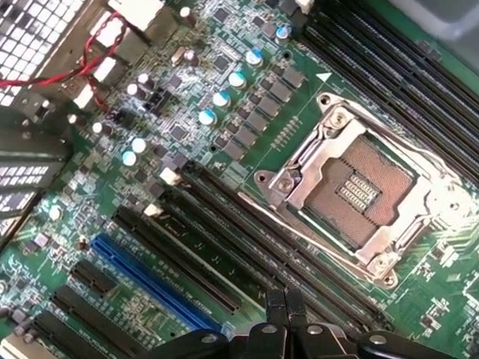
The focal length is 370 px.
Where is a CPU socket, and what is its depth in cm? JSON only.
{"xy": [360, 187], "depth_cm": 20.9}
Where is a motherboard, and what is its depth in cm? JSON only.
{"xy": [238, 108], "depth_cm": 20.9}
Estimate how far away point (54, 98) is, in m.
0.197
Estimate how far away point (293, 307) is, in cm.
13.4
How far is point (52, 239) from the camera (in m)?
0.220
